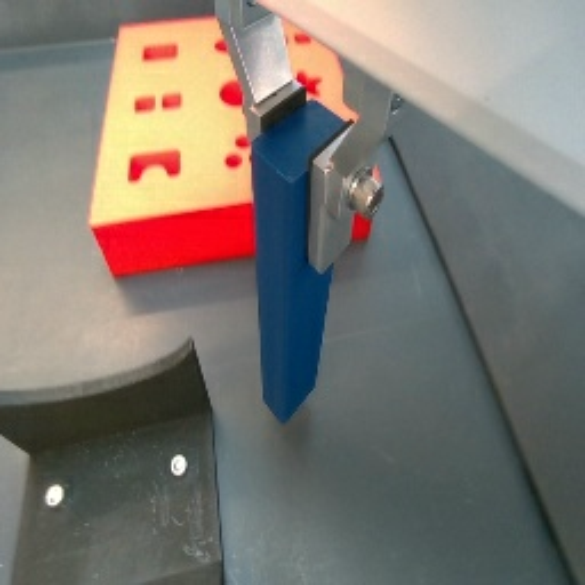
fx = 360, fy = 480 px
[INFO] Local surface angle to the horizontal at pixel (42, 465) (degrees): 1 deg
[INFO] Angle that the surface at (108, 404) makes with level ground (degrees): 90 deg
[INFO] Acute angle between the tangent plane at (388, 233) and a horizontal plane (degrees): 0 deg
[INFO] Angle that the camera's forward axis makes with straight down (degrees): 35 deg
